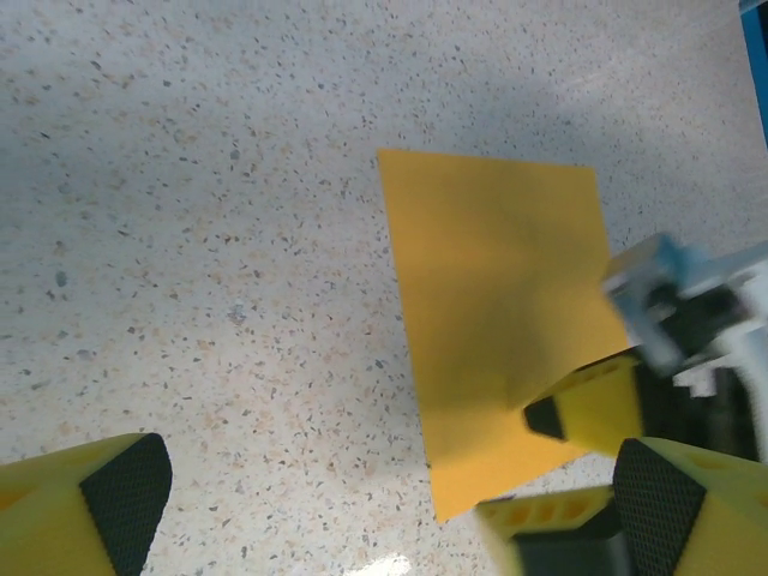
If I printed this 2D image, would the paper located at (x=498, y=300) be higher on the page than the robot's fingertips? yes
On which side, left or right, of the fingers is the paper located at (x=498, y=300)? right
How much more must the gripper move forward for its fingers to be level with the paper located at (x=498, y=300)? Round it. around 0.18 meters
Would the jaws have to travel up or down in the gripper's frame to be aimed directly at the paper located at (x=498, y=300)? down
